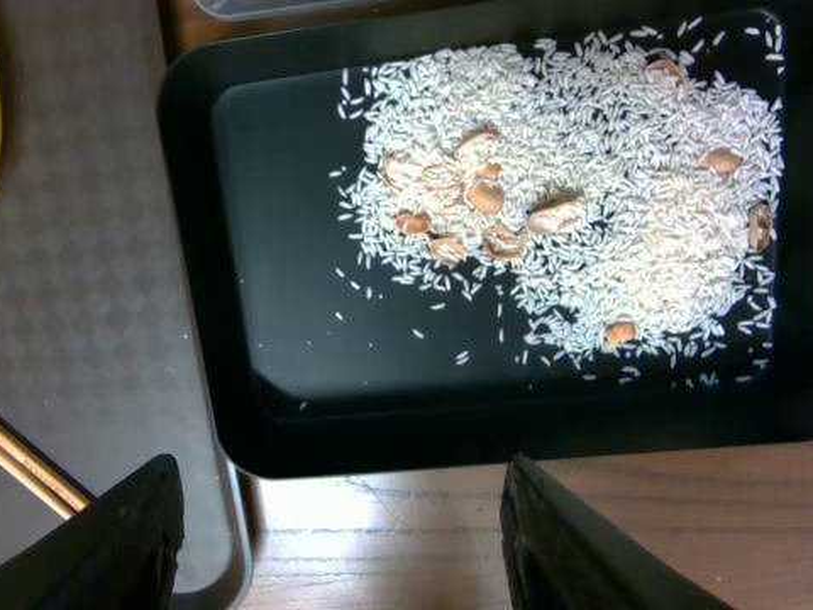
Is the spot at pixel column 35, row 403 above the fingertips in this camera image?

yes

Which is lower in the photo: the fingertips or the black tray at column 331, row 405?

the fingertips

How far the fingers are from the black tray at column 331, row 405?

187 mm

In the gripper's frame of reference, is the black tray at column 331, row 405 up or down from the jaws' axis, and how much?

down 94 mm

